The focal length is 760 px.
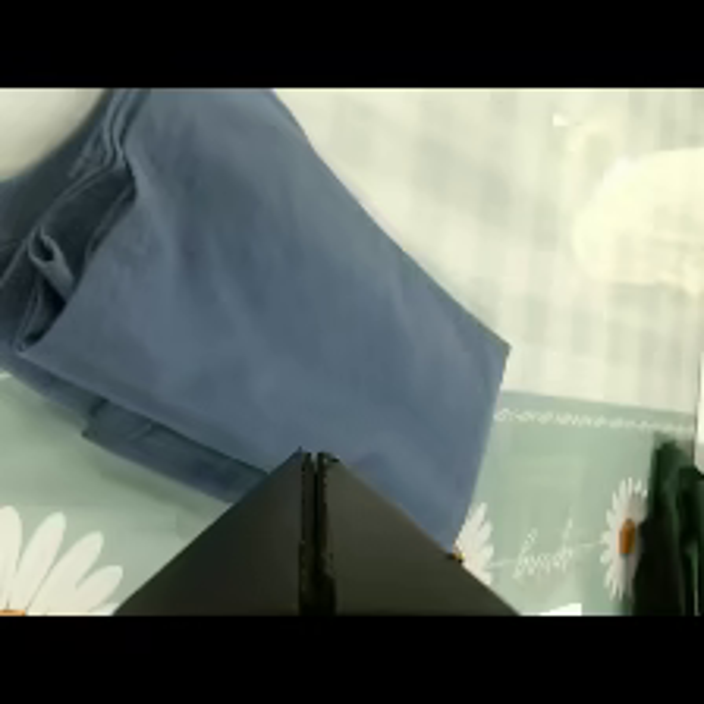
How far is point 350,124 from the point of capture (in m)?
0.425

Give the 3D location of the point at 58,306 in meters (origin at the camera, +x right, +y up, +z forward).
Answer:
(-0.110, 0.024, 0.307)

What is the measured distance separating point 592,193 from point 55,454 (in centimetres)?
50.3

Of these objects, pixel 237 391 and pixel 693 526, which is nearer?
pixel 237 391

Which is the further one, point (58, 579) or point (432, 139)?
point (432, 139)

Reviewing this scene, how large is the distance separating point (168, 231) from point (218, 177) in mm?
40

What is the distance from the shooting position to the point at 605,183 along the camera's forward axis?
0.654m

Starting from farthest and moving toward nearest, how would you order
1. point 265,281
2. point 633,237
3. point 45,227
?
point 633,237 > point 265,281 > point 45,227

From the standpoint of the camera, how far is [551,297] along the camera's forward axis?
1.950 feet

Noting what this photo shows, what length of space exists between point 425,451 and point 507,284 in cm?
14.7

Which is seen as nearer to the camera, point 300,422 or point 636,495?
point 300,422

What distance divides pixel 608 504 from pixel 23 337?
55.0cm

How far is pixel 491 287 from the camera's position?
0.533m

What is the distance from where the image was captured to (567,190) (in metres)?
0.606

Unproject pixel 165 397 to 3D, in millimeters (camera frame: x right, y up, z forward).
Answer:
(-74, -15, 344)

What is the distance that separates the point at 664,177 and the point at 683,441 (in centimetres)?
27.7

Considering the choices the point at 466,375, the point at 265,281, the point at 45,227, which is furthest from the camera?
the point at 466,375

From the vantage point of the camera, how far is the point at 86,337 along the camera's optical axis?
316 millimetres

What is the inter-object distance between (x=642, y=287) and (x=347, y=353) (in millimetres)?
413

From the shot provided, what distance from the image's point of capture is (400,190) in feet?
1.504

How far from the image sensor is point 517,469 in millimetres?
565

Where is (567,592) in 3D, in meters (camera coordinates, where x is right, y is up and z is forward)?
(0.199, -0.190, 0.629)

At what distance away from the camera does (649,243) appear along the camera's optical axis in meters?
0.726
